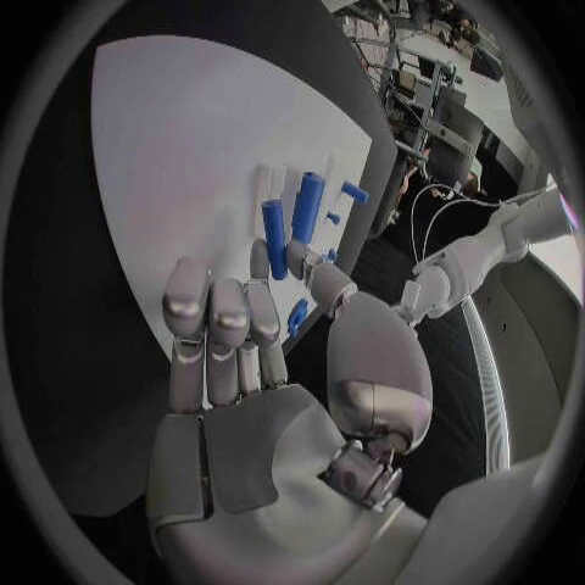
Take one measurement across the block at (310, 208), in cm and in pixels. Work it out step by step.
Actual size ≈ 2.5 cm
Endpoints: (295, 205), (319, 211)
Size in the image = √((319 − 295)² + (211 − 205)²) = 25 px
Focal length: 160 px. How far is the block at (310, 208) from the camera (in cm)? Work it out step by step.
Distance = focal length × actual size ÷ size in the image = 160 × 2.5 ÷ 25 = 16.0 cm
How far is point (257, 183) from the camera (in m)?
0.130
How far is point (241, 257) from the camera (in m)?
0.158
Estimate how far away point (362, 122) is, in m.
0.202
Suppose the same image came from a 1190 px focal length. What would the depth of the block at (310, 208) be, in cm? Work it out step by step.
Distance = focal length × actual size ÷ size in the image = 1190 × 2.5 ÷ 25 = 119.0 cm
